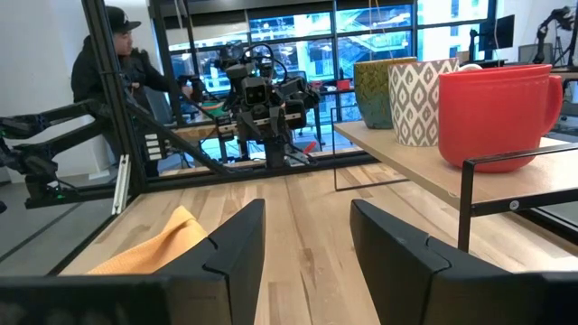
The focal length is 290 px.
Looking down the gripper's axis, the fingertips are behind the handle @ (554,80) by 166 mm.
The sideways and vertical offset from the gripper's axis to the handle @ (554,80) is 220 mm to the right and 34 mm up.
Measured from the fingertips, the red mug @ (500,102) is 217 mm away.
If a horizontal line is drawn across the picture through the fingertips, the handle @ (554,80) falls above it.
